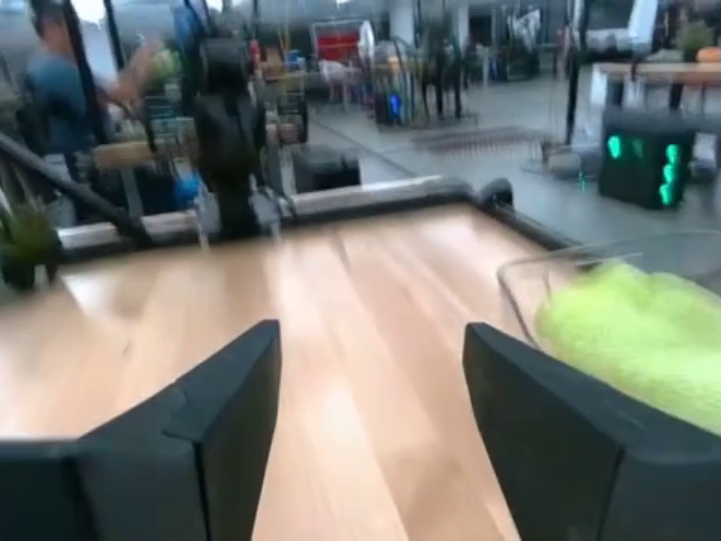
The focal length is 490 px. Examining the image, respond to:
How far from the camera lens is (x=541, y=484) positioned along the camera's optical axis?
0.257ft

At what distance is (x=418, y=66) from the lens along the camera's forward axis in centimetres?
433.3

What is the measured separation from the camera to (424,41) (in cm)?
428.2

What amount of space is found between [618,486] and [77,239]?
76.5cm

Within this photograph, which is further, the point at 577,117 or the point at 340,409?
the point at 577,117

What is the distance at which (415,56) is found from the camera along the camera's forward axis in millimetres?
4294

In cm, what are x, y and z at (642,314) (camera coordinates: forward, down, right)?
(25.6, 2.2, 14.2)

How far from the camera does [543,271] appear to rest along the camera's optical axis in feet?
1.818

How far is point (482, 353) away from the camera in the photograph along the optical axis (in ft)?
0.325

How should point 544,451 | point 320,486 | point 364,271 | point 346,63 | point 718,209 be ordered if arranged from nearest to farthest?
point 544,451, point 320,486, point 364,271, point 718,209, point 346,63

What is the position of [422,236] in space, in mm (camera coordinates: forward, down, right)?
(681, -46, 84)

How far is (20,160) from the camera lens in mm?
581

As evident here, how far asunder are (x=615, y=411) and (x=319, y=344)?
386mm

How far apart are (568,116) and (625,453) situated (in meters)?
4.899

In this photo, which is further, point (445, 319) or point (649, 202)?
point (649, 202)

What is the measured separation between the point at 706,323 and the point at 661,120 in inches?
137.45

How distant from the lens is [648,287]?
10.96 inches

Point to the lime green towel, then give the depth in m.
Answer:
(664, 346), 0.229 m
